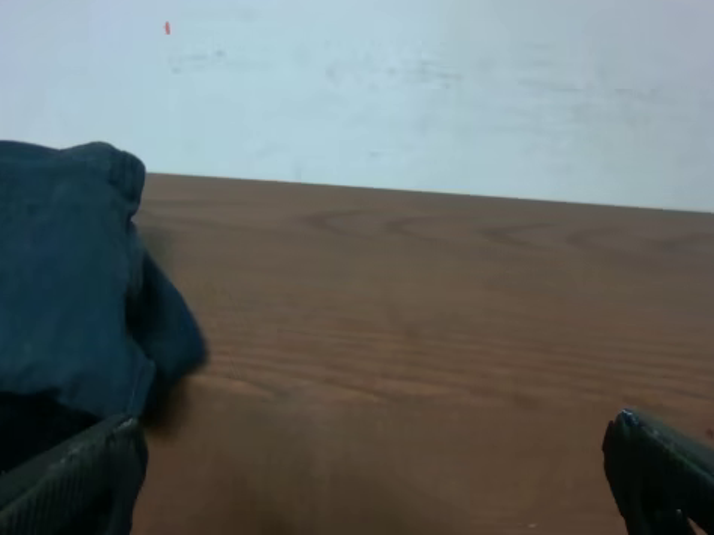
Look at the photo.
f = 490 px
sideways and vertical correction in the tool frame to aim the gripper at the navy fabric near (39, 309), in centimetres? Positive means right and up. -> -15.3, -4.3
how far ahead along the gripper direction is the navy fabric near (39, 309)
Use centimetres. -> 11.8
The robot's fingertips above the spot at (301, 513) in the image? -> yes
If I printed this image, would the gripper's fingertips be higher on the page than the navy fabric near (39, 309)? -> no
